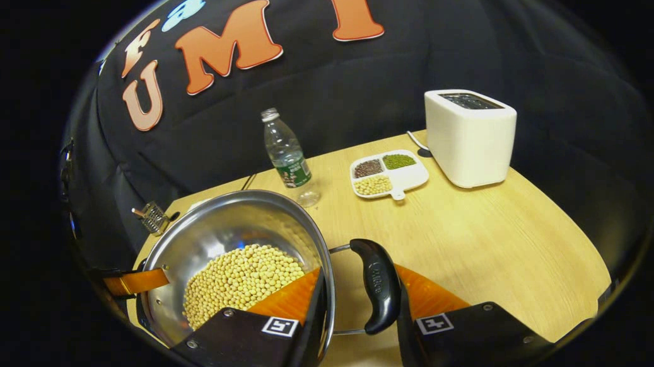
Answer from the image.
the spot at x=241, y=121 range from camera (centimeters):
57
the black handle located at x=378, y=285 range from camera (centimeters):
9
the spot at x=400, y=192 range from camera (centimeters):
32
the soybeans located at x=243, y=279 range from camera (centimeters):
19
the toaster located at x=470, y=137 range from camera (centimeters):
22
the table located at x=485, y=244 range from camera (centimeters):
19
